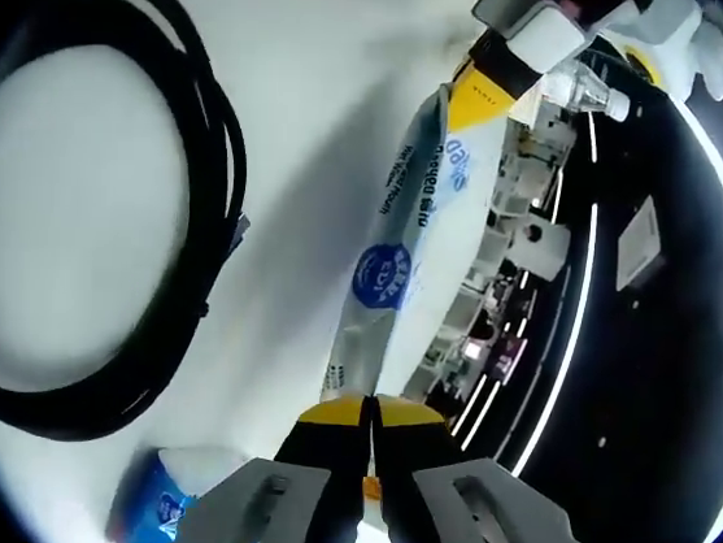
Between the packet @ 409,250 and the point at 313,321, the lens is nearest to the packet @ 409,250.
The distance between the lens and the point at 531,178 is 4161 millimeters.
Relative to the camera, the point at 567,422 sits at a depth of 2514 millimeters.
